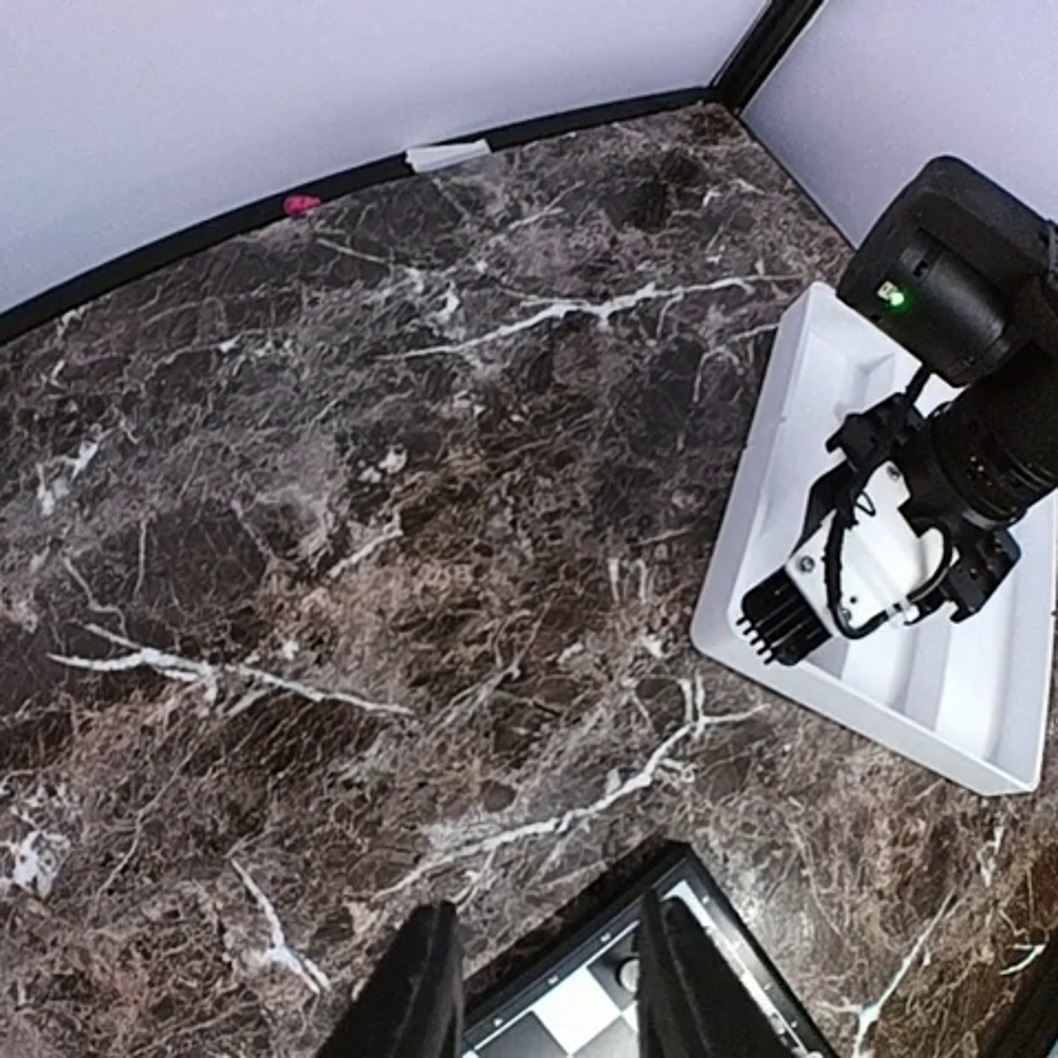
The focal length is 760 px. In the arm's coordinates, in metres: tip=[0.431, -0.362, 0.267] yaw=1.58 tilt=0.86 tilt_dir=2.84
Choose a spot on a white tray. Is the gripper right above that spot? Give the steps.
White tray: at (900, 673)
Going straight down, the gripper lands at: (358, 858)
Offset right in the picture ≈ 0.325 m
Offset up in the picture ≈ 0.095 m
Picture right, in the arm's axes = (cos(yaw), sin(yaw)) = (cos(1.58), sin(1.58)) = (-0.009, 1.000)
Picture up, in the arm's axes = (-sin(yaw), cos(yaw)) = (-1.000, -0.009)
Move = offset right × picture right + offset up × picture up = 0.325 × (-0.009, 1.000) + 0.095 × (-1.000, -0.009) = (-0.098, 0.324) m
Goal = tip + move = (0.431, -0.362) + (-0.098, 0.324) = (0.333, -0.038) m
Distance to move = √((-0.098)² + 0.324²) = 0.338 m
Lined up (within 0.02 m)? 0.338 ≥ 0.02, so no
